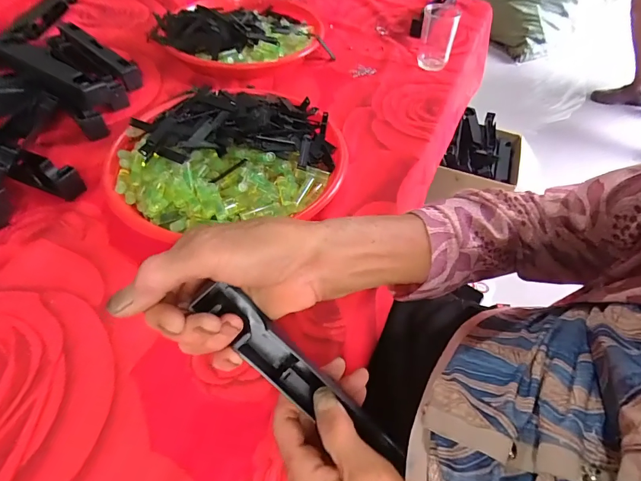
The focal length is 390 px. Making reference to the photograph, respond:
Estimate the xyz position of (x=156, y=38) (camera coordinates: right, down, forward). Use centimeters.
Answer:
(-25.0, -31.0, 60.6)

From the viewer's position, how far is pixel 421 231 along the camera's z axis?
0.281 m

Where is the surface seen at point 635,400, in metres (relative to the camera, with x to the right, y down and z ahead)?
(0.159, 0.081, 0.188)

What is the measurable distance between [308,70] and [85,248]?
40.4cm

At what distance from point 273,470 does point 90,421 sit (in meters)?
0.138

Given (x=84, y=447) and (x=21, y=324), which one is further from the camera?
(x=21, y=324)

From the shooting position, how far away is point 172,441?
0.283 m

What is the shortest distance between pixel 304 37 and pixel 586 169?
158.4 cm

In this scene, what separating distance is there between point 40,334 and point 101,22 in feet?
1.848

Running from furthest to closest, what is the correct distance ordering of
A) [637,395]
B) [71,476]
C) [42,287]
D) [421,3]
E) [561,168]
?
[561,168] > [421,3] > [42,287] > [71,476] > [637,395]

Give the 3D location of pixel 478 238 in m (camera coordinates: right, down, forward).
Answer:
(0.127, -0.002, 0.303)

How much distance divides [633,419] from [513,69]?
224.2 cm

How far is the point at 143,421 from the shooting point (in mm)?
291

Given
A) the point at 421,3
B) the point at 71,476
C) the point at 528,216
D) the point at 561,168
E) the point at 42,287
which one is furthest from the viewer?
the point at 561,168

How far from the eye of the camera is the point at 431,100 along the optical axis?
56.6 centimetres

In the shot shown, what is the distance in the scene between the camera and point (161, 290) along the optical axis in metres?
0.213

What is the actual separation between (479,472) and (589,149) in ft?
6.019

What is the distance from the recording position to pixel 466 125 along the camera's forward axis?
113.4 centimetres

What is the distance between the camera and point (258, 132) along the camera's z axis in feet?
1.375

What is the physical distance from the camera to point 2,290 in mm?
359

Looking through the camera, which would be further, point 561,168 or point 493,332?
point 561,168

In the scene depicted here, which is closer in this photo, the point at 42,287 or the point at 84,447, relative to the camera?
the point at 84,447

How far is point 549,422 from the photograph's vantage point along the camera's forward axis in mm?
222
